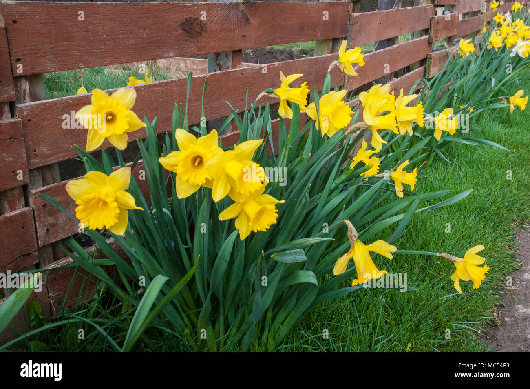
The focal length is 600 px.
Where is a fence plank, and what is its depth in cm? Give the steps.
Position in the image: (162, 109)
Edge pixels: (27, 136), (337, 56)
Span in pixels = √((337 − 27)² + (136 − 56)²) = 320 px
Actual span ≈ 75.0 cm
Distance from the camera = focal length × actual span / span in pixels = 600 × 75.0 / 320 = 140.6 cm
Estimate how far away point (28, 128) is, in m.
1.180
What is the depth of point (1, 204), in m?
1.205
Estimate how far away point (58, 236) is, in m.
1.287
